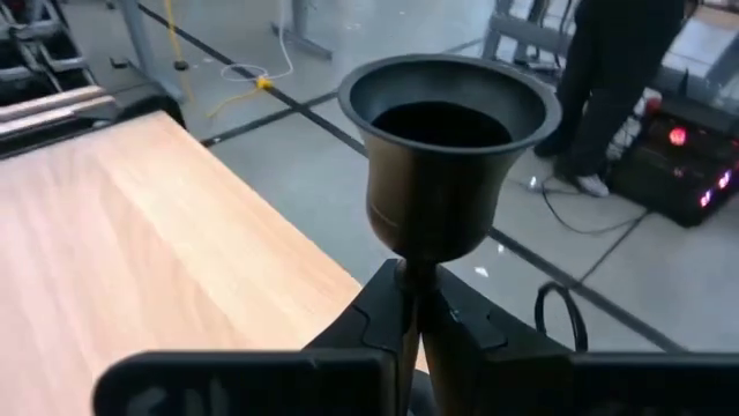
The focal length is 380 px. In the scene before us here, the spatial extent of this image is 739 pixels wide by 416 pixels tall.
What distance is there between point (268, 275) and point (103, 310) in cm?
9.6

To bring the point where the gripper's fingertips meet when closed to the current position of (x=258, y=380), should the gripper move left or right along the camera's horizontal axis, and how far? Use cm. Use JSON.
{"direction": "left", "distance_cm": 2.1}

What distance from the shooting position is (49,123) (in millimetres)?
545

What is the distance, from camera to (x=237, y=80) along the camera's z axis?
8.116ft

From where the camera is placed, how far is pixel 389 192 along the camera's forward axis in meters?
0.08

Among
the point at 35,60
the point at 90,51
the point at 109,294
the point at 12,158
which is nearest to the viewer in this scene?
the point at 109,294

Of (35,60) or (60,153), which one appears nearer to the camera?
(60,153)

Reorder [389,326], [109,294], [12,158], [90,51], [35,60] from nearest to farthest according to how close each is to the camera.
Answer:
[389,326]
[109,294]
[12,158]
[35,60]
[90,51]

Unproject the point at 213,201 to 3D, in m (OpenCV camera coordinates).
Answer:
(-0.127, -0.007, 0.293)

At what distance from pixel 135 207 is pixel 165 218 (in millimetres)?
27

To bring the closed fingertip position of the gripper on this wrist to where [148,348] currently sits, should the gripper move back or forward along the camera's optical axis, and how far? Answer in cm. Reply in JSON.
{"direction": "forward", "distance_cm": 9.7}

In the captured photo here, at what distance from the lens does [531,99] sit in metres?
0.08

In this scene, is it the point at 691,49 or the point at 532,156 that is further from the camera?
the point at 691,49

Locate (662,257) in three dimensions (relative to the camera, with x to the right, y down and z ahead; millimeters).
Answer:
(1251, 203, 1604)

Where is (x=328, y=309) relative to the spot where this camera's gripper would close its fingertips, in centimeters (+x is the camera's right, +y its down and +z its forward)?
(-3.9, 4.3, 12.4)

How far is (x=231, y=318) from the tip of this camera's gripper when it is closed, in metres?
0.16

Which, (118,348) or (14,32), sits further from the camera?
(14,32)

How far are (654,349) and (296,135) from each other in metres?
1.85

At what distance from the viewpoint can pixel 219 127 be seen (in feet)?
6.81

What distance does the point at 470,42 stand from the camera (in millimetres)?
3313

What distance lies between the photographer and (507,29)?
223.9 cm

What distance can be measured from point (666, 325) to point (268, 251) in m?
1.64

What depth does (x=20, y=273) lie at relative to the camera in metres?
0.23

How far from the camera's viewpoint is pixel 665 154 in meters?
1.70

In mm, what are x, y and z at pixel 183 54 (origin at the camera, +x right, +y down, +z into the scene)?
(-1385, -1126, 2681)

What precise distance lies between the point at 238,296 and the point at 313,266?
0.169 ft

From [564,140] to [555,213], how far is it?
0.45 m
